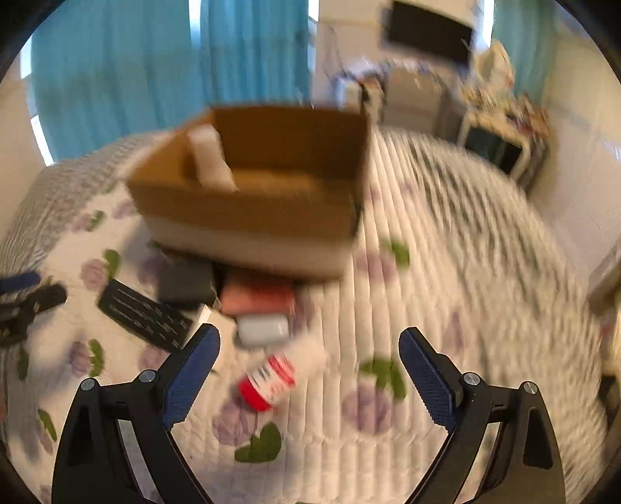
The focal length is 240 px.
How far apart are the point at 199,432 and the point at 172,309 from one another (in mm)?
127

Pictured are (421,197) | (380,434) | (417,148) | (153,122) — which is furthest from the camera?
(153,122)

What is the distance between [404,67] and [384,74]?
0.548 feet

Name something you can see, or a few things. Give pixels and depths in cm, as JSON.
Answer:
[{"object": "red-capped bottle", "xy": [278, 375], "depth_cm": 16.5}, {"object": "cardboard box", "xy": [248, 202], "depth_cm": 14.7}]

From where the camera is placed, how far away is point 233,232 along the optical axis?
174 mm

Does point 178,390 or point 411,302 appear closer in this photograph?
point 178,390

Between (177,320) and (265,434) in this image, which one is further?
(177,320)

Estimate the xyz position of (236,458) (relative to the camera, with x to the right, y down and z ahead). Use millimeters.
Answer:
(-62, 167, 143)

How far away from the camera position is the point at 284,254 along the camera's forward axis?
0.606ft

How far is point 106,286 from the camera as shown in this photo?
8.39 inches

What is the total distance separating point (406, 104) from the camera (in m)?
1.320

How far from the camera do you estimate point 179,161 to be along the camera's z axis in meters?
0.221

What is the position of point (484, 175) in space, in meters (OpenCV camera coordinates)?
(0.339, -0.166, 0.356)

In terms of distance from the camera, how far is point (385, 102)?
133.0 cm

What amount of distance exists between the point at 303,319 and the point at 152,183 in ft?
0.579

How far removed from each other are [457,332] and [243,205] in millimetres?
202

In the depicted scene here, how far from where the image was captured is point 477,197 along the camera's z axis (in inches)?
12.58

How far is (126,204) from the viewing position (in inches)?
11.36
